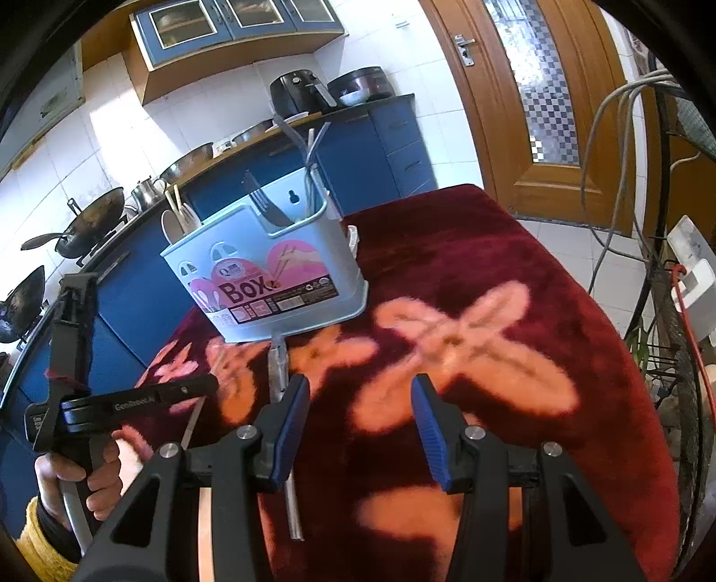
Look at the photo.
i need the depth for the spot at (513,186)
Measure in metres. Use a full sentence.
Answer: From the look of it, the spot at (513,186) is 1.175 m from the camera.
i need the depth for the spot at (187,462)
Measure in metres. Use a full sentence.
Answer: From the look of it, the spot at (187,462) is 0.064 m from the camera.
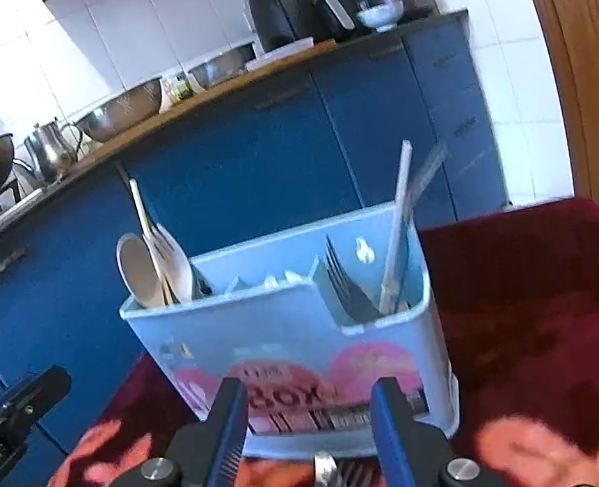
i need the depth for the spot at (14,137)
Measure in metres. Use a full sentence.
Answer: From the look of it, the spot at (14,137) is 0.945 m from the camera.
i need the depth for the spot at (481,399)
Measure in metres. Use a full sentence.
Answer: From the look of it, the spot at (481,399) is 0.259 m from the camera.
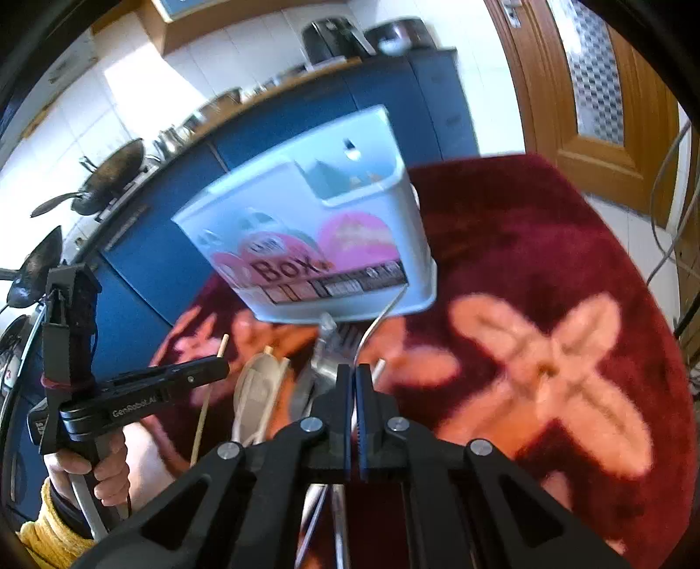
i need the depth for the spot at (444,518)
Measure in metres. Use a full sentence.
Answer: From the look of it, the spot at (444,518) is 0.042 m from the camera.
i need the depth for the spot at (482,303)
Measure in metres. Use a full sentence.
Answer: From the look of it, the spot at (482,303) is 0.184 m from the camera.
